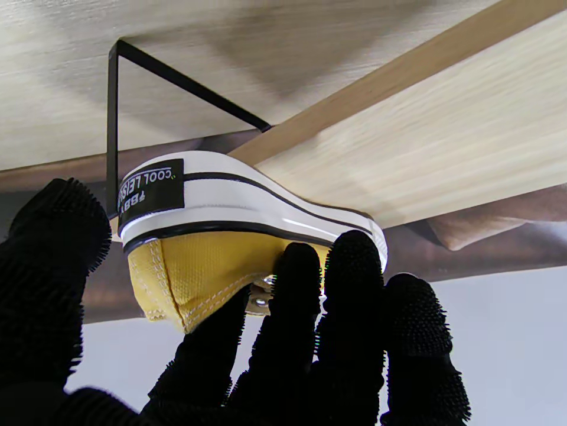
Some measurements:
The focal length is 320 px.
### pixel x=248, y=110 vs pixel x=230, y=223, which is further away
Reply in plain English.
Farther: pixel x=248, y=110

### Find the depth of pixel x=26, y=104. Reply in plain English.
It's 30.5 cm away.

### Compared to pixel x=181, y=71, how much farther from the lens is pixel x=149, y=129? Reply in plain English.
Something like 8.6 cm.

### Tell me the distance from the camera to pixel x=148, y=61. Reply in plain English.
Approximately 26.4 cm.

### Guess how far pixel x=62, y=217 is from the lens. Reply in plain English.
About 7.2 cm from the camera.

### Next, the distance between pixel x=181, y=71 and pixel x=230, y=223. Reply in plain English.
Just about 23.3 cm.

